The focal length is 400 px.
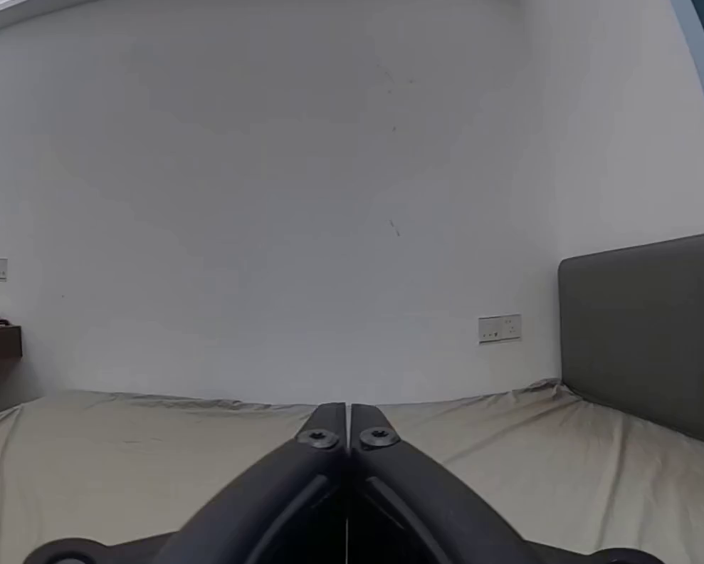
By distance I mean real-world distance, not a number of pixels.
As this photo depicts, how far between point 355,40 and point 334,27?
116 millimetres

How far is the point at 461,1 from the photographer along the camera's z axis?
150.7 cm

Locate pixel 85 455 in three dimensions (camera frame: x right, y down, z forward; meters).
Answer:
(-0.677, 0.469, 0.848)

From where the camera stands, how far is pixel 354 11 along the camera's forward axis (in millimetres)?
1483

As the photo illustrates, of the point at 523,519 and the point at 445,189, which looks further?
the point at 445,189

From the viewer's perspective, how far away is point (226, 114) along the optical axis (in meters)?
1.453

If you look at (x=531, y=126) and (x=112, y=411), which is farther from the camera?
(x=531, y=126)

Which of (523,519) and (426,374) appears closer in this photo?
(523,519)

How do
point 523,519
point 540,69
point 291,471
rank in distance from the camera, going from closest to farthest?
point 291,471 < point 523,519 < point 540,69

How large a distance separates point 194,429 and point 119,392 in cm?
51.2

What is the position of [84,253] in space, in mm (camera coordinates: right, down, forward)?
(-1087, -84, 1419)

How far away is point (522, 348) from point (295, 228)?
980 millimetres

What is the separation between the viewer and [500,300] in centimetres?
148.4

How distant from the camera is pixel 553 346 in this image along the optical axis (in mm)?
1488

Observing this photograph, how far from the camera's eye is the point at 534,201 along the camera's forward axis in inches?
58.89

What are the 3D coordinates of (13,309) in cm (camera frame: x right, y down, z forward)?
(-150.1, 17.7, 140.0)

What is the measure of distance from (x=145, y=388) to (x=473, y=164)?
155.2 centimetres

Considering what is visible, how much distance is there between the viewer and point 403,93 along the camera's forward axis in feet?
4.875

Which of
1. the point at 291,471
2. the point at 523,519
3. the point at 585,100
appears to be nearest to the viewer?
the point at 291,471

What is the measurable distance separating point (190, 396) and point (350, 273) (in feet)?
2.515

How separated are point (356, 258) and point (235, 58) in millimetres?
976

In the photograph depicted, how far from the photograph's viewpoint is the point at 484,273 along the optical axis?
148.4 cm

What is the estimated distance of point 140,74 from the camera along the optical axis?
143.8cm
